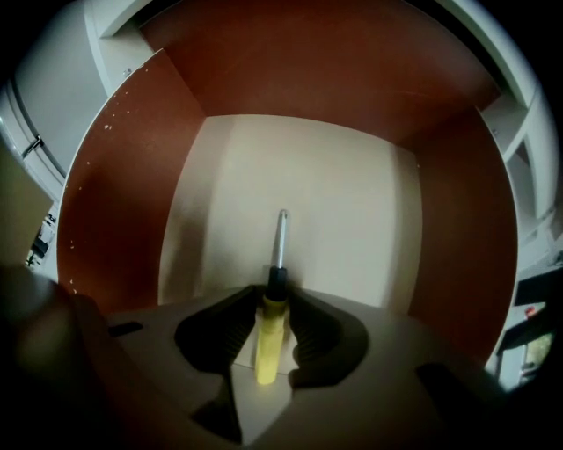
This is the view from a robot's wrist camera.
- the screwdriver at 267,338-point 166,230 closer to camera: the screwdriver at 267,338
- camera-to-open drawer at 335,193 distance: 11.3 cm
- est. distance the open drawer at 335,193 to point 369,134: 9.5 cm
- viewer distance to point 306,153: 12.0 cm
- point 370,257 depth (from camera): 10.4 cm
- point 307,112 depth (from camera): 11.6 cm
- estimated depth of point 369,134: 11.8 cm
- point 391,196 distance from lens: 10.8 cm
